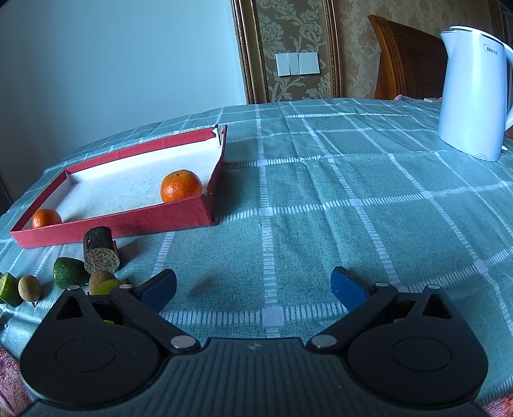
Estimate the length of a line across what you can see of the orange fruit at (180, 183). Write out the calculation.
Real span ≈ 4.2 cm
Endpoints: (160, 189), (200, 179)
Span in the image = sqrt((200 - 160)^2 + (189 - 179)^2) = 41 px
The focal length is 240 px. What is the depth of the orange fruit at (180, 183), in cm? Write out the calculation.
Distance = focal length * real span / span in the image = 240 * 4.2 / 41 = 24.6 cm
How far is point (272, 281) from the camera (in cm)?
16.2
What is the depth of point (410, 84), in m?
0.83
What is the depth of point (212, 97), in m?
0.83
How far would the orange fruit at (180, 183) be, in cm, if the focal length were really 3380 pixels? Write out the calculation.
Distance = focal length * real span / span in the image = 3380 * 4.2 / 41 = 346.2 cm
